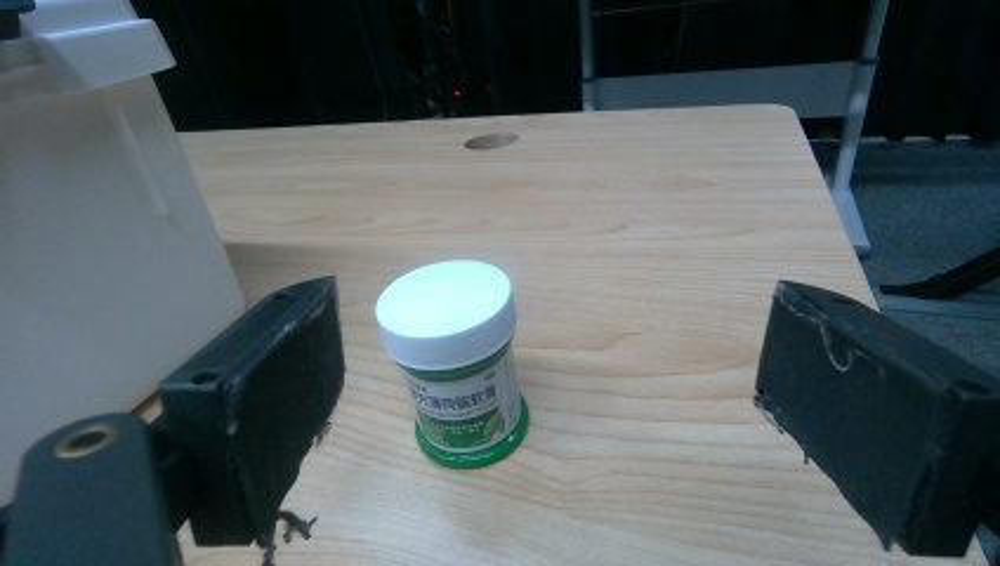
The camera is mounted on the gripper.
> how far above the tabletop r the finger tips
2.7 inches
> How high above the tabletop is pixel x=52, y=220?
3.3 inches
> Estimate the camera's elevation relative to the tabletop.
5.3 inches
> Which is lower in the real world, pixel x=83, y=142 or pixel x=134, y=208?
pixel x=134, y=208
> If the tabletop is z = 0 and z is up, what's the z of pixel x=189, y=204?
2.6 inches
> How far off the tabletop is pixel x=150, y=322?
1.3 inches
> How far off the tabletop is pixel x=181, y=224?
2.4 inches
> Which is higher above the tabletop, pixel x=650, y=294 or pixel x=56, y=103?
pixel x=56, y=103
